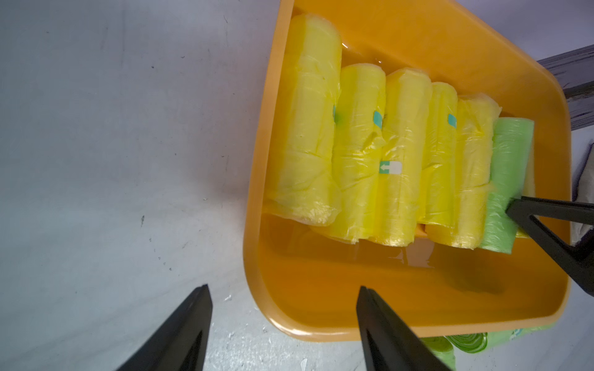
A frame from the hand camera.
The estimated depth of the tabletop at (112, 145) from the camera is 14.4 cm.
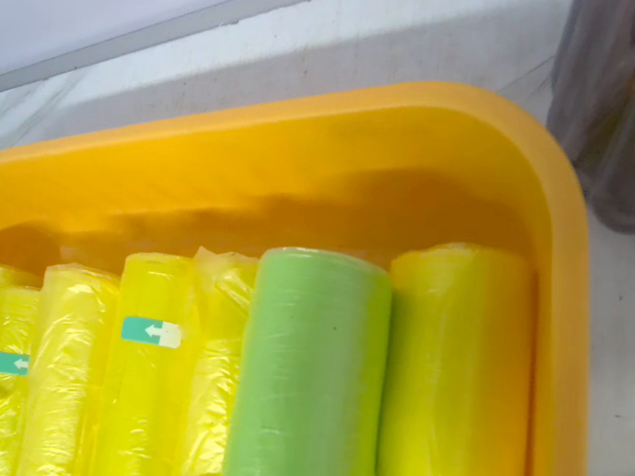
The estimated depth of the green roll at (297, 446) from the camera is 13.7 cm.
